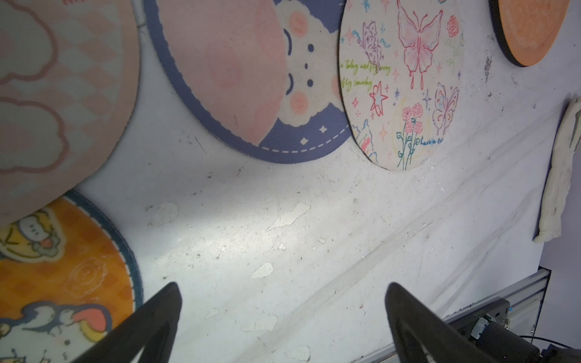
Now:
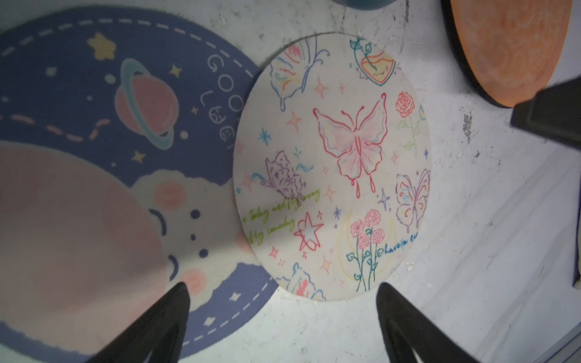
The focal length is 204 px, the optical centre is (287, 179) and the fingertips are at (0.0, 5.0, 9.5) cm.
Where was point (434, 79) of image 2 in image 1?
[473, 17]
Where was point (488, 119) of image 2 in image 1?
[501, 69]
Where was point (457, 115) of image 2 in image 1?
[482, 54]
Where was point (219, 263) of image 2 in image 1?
[318, 97]
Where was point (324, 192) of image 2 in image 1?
[392, 70]
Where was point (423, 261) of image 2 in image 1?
[441, 166]
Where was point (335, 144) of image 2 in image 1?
[405, 35]
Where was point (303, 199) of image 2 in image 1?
[380, 69]
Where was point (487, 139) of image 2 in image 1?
[498, 85]
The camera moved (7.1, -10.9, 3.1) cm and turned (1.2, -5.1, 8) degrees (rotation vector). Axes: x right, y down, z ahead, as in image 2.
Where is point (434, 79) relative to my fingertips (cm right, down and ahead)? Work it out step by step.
In image 1: (473, 17)
Lens distortion: small
Corrected for the turn = (473, 17) rotated by (-1.2, 5.1, -8) degrees = (478, -17)
Parallax in y = -17 - 79 = -96 px
Pixels from centre = -17 - 179 = -196 px
Depth = (focal length × move down - pixels from centre × move ahead) / parallax = (204 × (-10.9) - (-196) × 3.1) / (-96) = (-2223.6 - (-607.6)) / (-96) = -1616 / (-96) = 16.8 cm
Right of the camera ≈ 12.2 cm
Down from the camera ≈ -7.7 cm
From the fingertips = (right, down, depth) - fingertips = (12.2, -7.7, 16.8) - (0.0, 5.0, 9.5) = (12.2, -12.7, 7.3) cm
Between the fingers? no
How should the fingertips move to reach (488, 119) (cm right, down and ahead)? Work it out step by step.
In image 1: (501, 69)
Lens distortion: small
Corrected for the turn = (501, 69) rotated by (-1.2, 5.1, -8) degrees = (520, 31)
Parallax in y = 31 - 119 = -88 px
Pixels from centre = 31 - 179 = -148 px
Depth = (focal length × move down - pixels from centre × move ahead) / parallax = (204 × (-10.9) - (-148) × 3.1) / (-88) = (-2223.6 - (-458.8)) / (-88) = -1764.8 / (-88) = 20.1 cm
Right of the camera ≈ 20.0 cm
Down from the camera ≈ -5.4 cm
From the fingertips = (right, down, depth) - fingertips = (20.0, -5.4, 20.1) - (0.0, 5.0, 9.5) = (20.0, -10.4, 10.6) cm
Between the fingers? no
